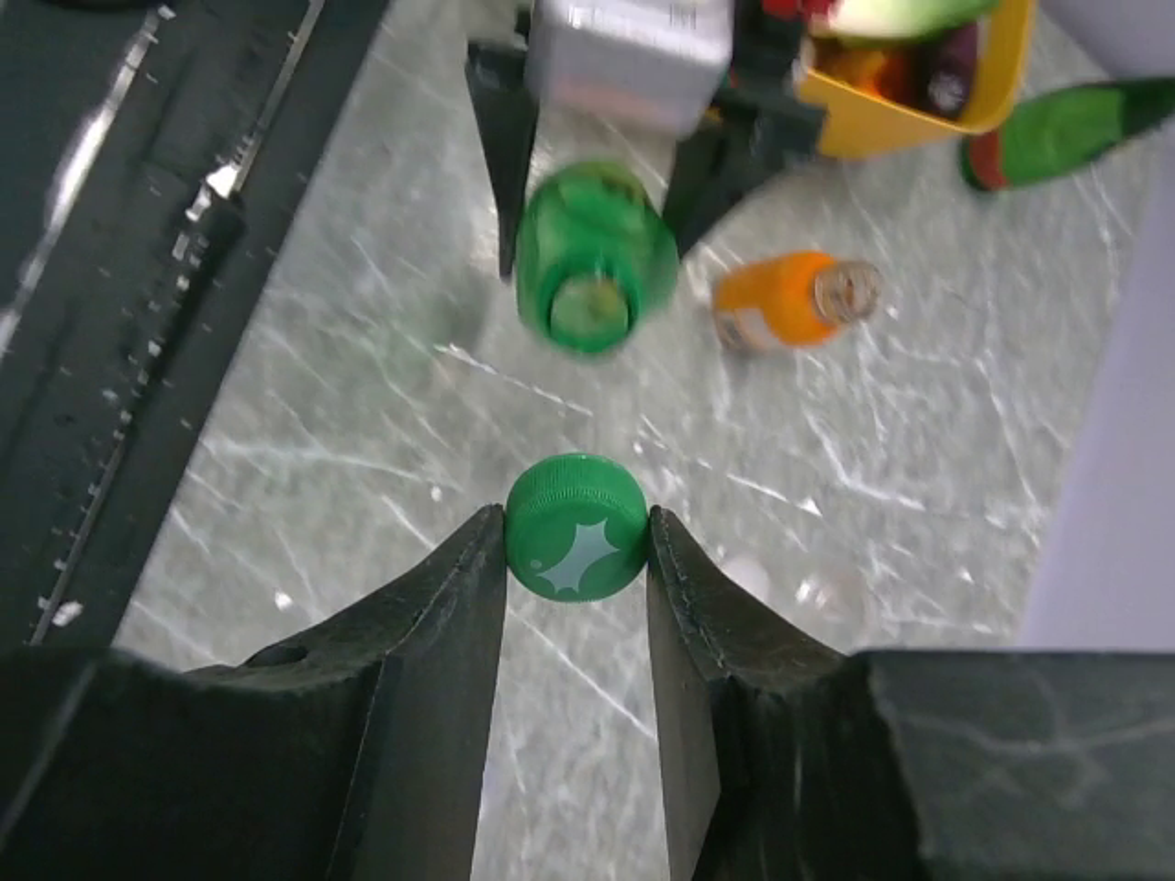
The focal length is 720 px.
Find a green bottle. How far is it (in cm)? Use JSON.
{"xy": [1054, 133], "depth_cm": 54.5}
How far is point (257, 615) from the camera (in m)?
0.41
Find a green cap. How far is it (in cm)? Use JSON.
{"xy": [577, 512], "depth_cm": 13.7}
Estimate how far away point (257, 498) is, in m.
0.41
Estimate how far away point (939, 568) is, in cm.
63.7
